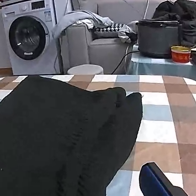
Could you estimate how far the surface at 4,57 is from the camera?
That's 274.3cm.
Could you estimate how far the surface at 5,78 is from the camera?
That's 69.4cm.
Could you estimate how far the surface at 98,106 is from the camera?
That's 38.1cm.
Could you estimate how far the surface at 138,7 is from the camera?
That's 255.5cm.
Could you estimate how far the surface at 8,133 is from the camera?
That's 30.3cm.
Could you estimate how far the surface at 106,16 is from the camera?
That's 261.8cm.
